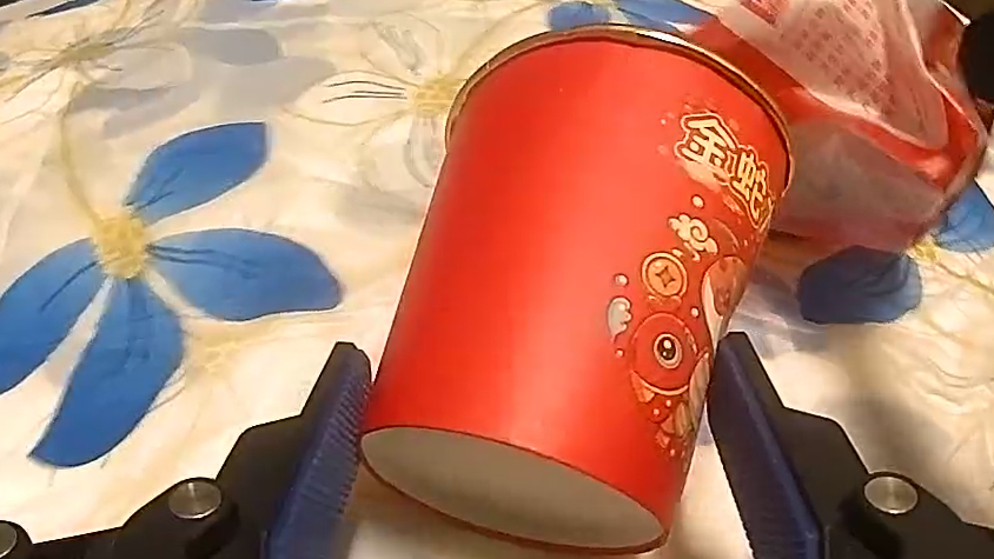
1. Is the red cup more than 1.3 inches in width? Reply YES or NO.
YES.
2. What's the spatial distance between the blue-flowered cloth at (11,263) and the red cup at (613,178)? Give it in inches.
6.2 inches.
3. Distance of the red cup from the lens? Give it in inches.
4.6 inches.
